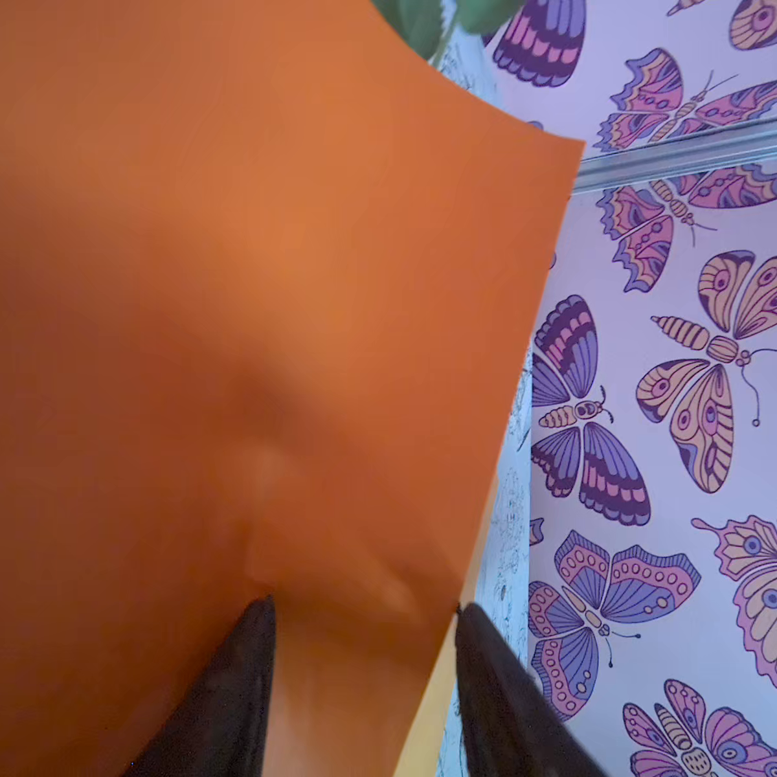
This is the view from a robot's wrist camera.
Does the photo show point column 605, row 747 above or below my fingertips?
In the photo, point column 605, row 747 is below the fingertips.
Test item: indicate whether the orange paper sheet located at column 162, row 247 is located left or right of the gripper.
Going by the photo, left.
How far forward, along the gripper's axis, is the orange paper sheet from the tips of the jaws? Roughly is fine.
6 millimetres in the pointing direction.
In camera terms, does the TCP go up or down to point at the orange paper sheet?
It has to go up to point at the orange paper sheet.
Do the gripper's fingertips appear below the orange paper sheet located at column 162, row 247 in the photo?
Yes.
